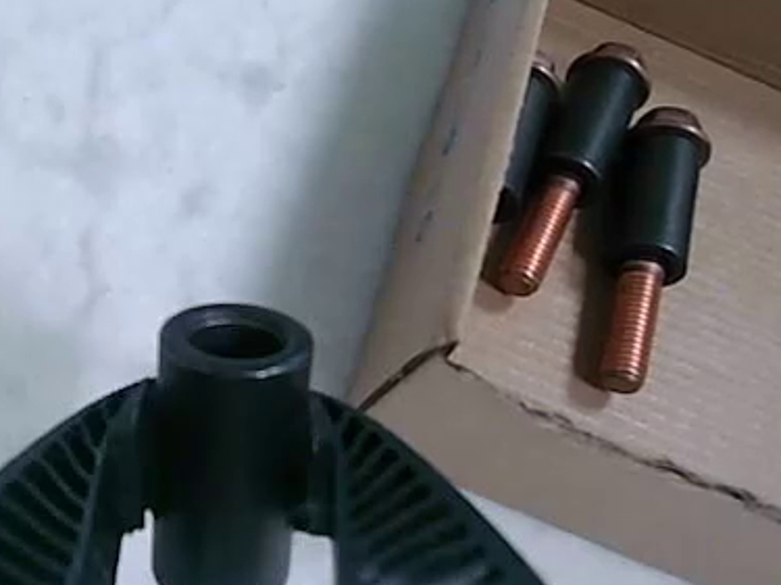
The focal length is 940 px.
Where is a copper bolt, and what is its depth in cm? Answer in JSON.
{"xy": [527, 257], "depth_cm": 20.7}
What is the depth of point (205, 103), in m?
0.220
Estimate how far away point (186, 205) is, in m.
0.207
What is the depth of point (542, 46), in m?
0.247
